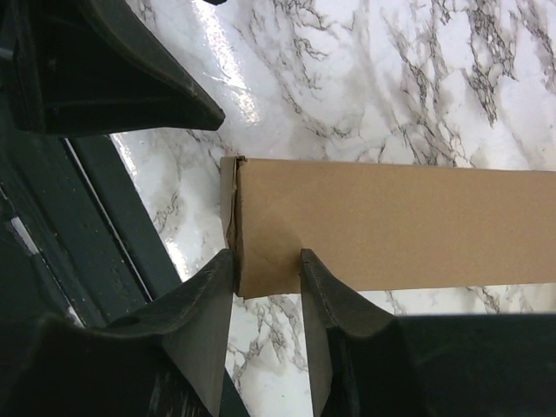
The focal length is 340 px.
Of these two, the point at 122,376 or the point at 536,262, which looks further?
the point at 536,262

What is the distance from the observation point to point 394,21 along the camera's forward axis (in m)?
0.340

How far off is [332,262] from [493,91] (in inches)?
13.48

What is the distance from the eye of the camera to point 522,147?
1.287 ft

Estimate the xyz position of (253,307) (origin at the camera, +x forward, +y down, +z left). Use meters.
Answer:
(0.356, 0.101, 0.028)

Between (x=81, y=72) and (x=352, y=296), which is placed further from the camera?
(x=81, y=72)

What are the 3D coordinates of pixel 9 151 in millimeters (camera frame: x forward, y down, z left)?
(290, -50, 232)

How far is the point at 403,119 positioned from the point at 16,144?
1.197 ft

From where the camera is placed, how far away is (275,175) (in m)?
0.151

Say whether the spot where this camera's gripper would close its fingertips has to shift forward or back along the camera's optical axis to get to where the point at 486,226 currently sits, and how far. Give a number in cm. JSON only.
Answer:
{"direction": "forward", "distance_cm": 2.6}

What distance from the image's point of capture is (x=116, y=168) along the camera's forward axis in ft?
1.021

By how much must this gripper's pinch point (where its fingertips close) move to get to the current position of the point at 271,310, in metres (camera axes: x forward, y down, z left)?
(0.212, 0.086, 0.003)

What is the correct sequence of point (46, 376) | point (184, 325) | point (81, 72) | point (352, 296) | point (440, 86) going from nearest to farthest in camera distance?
point (46, 376) < point (184, 325) < point (352, 296) < point (81, 72) < point (440, 86)

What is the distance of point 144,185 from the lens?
1.039ft

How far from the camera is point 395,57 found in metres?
0.346

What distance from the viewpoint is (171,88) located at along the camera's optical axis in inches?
5.44

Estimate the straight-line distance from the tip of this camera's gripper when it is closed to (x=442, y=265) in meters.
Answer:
0.089

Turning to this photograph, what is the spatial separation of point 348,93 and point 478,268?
0.740 feet

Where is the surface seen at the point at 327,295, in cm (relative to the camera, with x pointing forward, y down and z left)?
(9.1, 2.3, -1.3)

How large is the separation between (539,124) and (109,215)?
478mm

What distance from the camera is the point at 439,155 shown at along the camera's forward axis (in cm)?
37.2

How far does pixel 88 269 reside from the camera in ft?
1.043

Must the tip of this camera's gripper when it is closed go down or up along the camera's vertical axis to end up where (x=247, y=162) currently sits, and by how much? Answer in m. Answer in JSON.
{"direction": "up", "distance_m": 0.040}

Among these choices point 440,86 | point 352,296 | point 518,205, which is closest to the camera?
point 352,296

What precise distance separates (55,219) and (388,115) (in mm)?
337

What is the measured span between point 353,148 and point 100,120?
25.6 centimetres

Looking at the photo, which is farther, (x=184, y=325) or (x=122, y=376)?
(x=184, y=325)
